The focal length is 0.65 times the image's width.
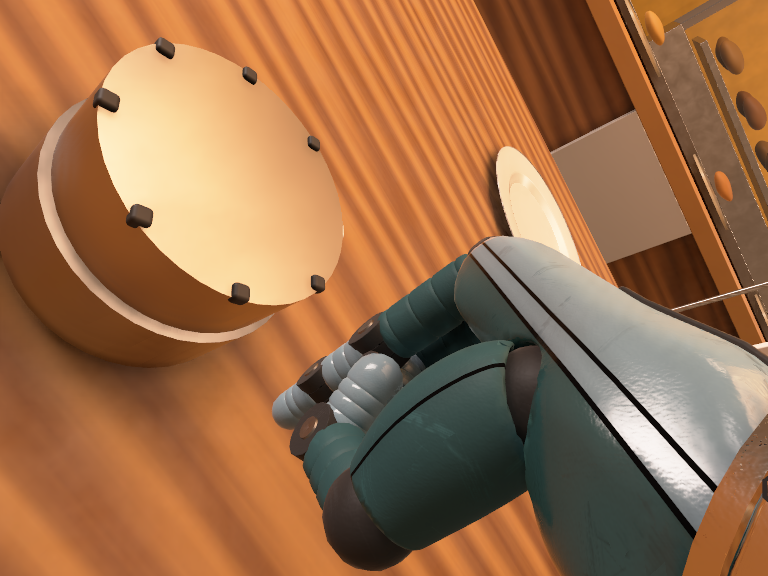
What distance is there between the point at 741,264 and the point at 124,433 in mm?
2978

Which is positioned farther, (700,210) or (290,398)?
(700,210)

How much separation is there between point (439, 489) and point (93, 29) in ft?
1.191

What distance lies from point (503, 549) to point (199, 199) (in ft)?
1.415

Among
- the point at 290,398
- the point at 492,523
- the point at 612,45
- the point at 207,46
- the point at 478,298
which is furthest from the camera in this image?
the point at 612,45

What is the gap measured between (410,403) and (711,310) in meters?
1.863

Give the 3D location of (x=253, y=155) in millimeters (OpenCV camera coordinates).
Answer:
(-64, -65, 249)

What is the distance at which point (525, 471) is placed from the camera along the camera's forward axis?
0.253ft

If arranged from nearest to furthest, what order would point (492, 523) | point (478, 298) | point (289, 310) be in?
point (478, 298) → point (289, 310) → point (492, 523)

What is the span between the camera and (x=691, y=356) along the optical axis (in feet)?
0.210

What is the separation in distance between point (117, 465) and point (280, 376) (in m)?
0.116

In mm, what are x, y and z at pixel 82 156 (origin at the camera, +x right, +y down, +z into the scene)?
(-116, -51, 195)

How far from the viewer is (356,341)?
13.4 cm

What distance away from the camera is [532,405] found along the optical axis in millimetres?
74

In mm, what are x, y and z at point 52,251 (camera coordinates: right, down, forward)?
(-138, -15, 211)

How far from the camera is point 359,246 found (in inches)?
18.21

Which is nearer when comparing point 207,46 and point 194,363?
point 194,363

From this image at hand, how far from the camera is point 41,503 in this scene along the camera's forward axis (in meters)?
0.217

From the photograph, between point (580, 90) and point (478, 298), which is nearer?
point (478, 298)

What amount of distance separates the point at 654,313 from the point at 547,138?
165.4 cm

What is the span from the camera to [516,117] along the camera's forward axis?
1.056 metres

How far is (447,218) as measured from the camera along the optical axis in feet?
2.062

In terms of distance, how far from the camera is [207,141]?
228 millimetres
